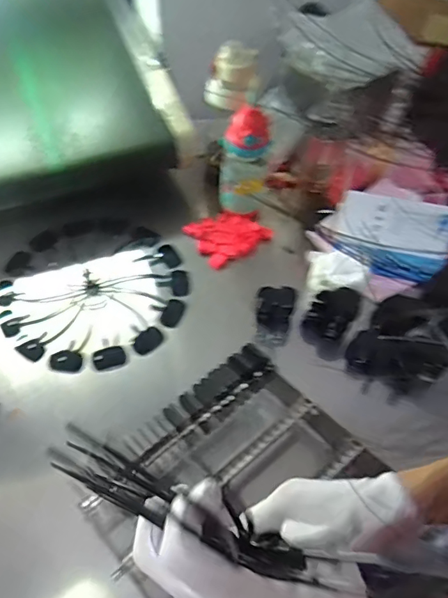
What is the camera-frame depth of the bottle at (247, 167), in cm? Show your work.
Opposite edges: (250, 105), (237, 214)
Real span across the view ≈ 19.7 cm
Span in the image = √((250 - 237)² + (214 - 105)²) = 110 px
Focal length ≈ 500 px
Distance from the camera = focal length · real span / span in the image = 500 · 19.7 / 110 = 89.5 cm
